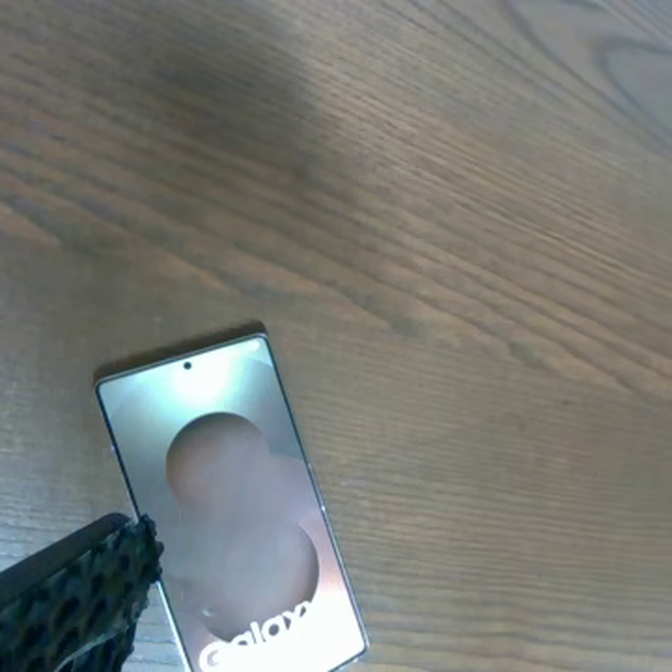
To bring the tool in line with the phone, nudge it left.
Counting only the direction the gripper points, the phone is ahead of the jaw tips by 123 millimetres.
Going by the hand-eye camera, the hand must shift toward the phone down.
